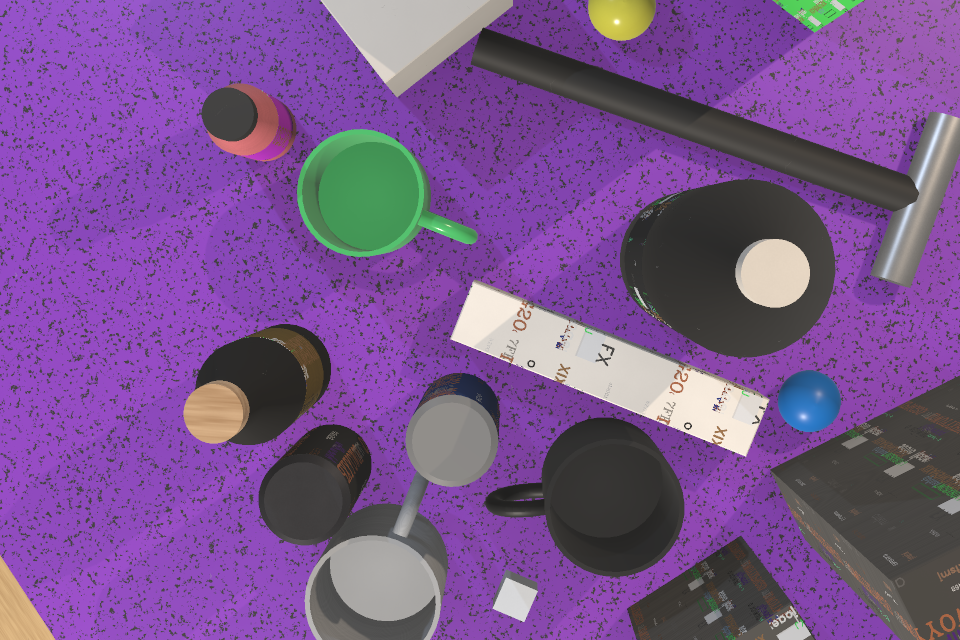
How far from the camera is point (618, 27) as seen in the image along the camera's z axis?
0.885 meters

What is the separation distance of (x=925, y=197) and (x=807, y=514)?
0.717ft

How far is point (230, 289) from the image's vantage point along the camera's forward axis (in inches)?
36.88

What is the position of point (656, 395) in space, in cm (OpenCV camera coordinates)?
(11.1, 4.7, 89.0)

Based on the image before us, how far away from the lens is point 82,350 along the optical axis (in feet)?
3.089

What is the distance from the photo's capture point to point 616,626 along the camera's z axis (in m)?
0.946

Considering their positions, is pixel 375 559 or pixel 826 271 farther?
pixel 375 559

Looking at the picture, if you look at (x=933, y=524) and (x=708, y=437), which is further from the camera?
(x=708, y=437)

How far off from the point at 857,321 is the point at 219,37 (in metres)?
0.458

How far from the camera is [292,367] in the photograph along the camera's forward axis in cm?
79.9

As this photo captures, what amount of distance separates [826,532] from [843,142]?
10.66 inches

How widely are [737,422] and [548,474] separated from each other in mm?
125

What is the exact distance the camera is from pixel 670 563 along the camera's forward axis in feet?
3.091

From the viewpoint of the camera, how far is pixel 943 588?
25.15 inches

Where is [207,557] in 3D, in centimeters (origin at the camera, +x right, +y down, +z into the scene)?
(-18.2, 15.9, 94.8)

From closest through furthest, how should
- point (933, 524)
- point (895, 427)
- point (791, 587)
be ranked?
point (933, 524), point (895, 427), point (791, 587)

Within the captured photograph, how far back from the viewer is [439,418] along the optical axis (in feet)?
2.639
